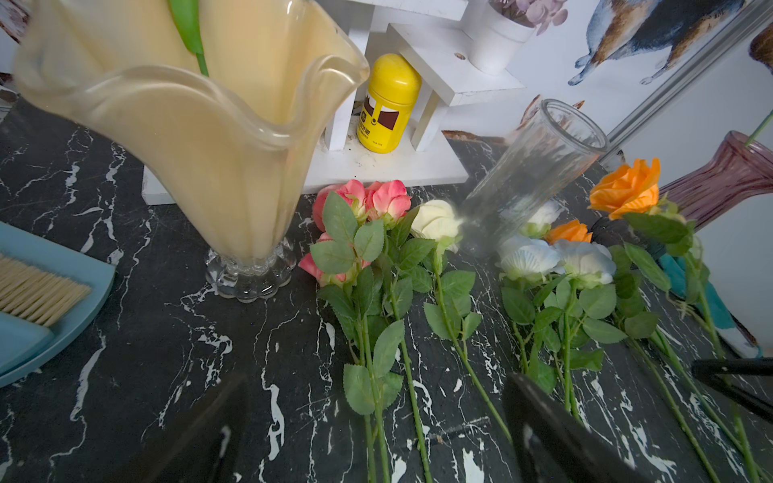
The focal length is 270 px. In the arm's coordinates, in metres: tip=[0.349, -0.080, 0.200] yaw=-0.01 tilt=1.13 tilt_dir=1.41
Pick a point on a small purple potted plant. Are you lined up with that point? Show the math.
Small purple potted plant: at (511, 19)
Spot straight below the gripper: (315, 426)
Error right in the image ≈ 0.148 m
Error up in the image ≈ 0.356 m
Image right, in the arm's axes = (cos(yaw), sin(yaw)) = (cos(-0.01), sin(-0.01)) = (1.000, -0.010)
Image up, in the arm's axes = (-sin(yaw), cos(yaw)) = (0.010, 1.000)
Move = error right × image right + error up × image up = 0.148 × (1.000, -0.010) + 0.356 × (0.010, 1.000) = (0.152, 0.355) m
Goal = tip + move = (0.349, -0.080) + (0.152, 0.355) = (0.501, 0.275) m
Length of the move = √(0.152² + 0.355²) = 0.386 m
Lined up (within 0.02 m)? 0.386 ≥ 0.02, so no
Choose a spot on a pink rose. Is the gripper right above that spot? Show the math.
Pink rose: at (387, 200)
Spot straight below the gripper: (315, 426)
Error right in the image ≈ 0.057 m
Error up in the image ≈ 0.227 m
Image right, in the arm's axes = (cos(yaw), sin(yaw)) = (cos(-0.01), sin(-0.01)) = (1.000, -0.010)
Image up, in the arm's axes = (-sin(yaw), cos(yaw)) = (0.010, 1.000)
Move = error right × image right + error up × image up = 0.057 × (1.000, -0.010) + 0.227 × (0.010, 1.000) = (0.059, 0.226) m
Goal = tip + move = (0.349, -0.080) + (0.059, 0.226) = (0.408, 0.146) m
Length of the move = √(0.059² + 0.226²) = 0.234 m
Lined up (within 0.02 m)? 0.234 ≥ 0.02, so no
